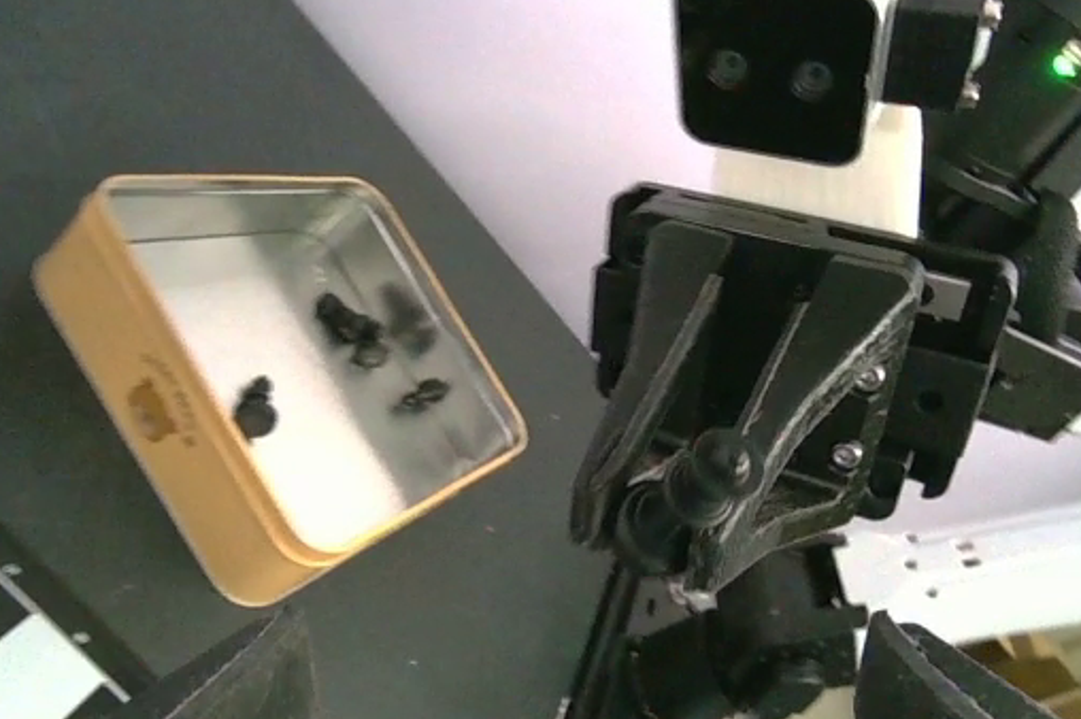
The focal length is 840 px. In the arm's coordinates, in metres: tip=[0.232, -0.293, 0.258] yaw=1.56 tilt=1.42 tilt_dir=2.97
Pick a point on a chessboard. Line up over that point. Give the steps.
Chessboard: at (7, 664)
Going straight down, the gripper lands: below the picture
Offset right in the picture ≈ -0.021 m
Offset up in the picture ≈ 0.088 m
Picture right, in the arm's axes = (cos(yaw), sin(yaw)) = (cos(1.56), sin(1.56)) = (0.011, 1.000)
Picture up, in the arm's axes = (-sin(yaw), cos(yaw)) = (-1.000, 0.011)
Move = offset right × picture right + offset up × picture up = -0.021 × (0.011, 1.000) + 0.088 × (-1.000, 0.011) = (-0.088, -0.020) m
Target = tip + move = (0.232, -0.293) + (-0.088, -0.020) = (0.144, -0.313) m
Length of the move = √((-0.088)² + (-0.020)²) = 0.090 m
Lined up already (within 0.02 m)? 0.090 ≥ 0.02, so no
